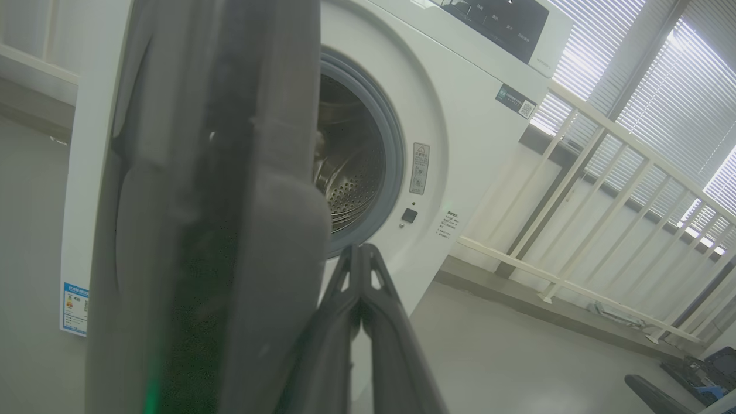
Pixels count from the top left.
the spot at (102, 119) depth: 37.5 cm
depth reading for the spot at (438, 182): 47.2 cm
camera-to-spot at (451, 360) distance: 93.5 cm
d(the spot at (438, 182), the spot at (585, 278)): 178.2 cm
